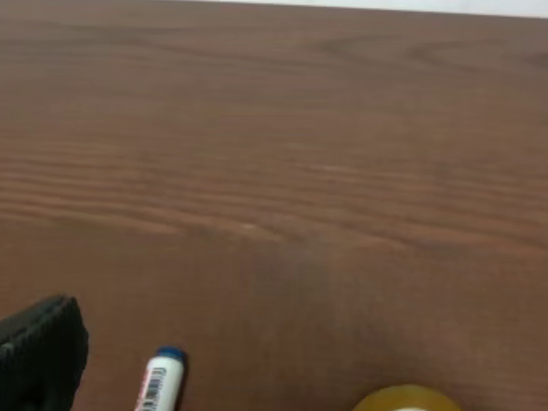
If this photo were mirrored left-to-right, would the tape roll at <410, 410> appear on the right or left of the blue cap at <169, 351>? left
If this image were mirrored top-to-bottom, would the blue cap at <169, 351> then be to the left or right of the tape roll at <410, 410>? left
